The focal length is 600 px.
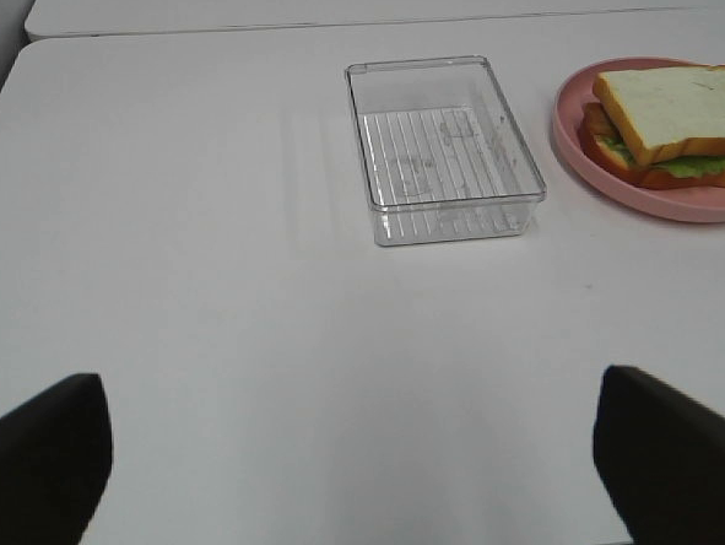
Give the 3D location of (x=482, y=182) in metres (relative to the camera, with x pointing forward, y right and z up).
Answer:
(0.529, 0.105, 0.079)

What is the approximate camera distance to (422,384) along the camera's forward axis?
1.319 ft

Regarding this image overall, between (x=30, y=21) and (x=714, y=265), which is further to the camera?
(x=30, y=21)

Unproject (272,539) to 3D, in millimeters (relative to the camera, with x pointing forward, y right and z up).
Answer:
(339, -49, -146)

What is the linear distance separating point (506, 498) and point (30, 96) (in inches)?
22.10

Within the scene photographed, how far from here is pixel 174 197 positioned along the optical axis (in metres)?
0.509

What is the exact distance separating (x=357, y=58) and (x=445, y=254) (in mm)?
288

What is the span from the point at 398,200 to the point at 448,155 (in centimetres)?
7.7

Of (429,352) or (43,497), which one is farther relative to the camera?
(429,352)

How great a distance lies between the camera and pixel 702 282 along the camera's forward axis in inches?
18.22

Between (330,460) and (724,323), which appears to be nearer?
(330,460)

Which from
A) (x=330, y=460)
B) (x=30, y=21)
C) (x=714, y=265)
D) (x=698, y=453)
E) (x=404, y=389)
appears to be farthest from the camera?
(x=30, y=21)

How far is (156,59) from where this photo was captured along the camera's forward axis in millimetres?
638

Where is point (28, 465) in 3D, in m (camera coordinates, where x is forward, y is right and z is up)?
(0.092, -0.050, -0.029)

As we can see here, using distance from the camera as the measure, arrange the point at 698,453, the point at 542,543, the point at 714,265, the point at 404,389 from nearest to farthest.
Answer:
the point at 698,453, the point at 542,543, the point at 404,389, the point at 714,265

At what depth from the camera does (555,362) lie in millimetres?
415

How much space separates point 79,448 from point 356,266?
364mm

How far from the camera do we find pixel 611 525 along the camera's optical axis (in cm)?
34.9

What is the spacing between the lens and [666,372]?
16.26 inches

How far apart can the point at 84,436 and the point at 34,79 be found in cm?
61.8

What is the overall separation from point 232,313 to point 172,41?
0.382m

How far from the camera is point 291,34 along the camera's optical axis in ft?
2.217

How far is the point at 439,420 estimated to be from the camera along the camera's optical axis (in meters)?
0.386
